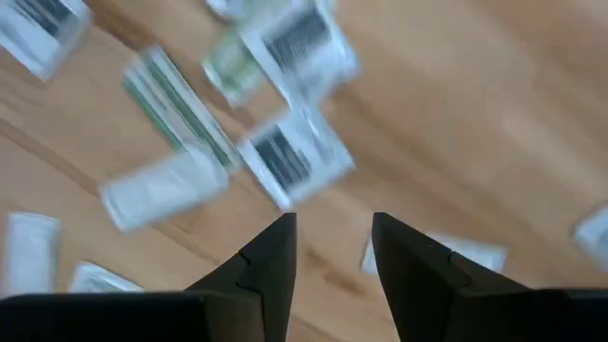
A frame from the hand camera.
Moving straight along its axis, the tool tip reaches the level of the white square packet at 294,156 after 3 inches.
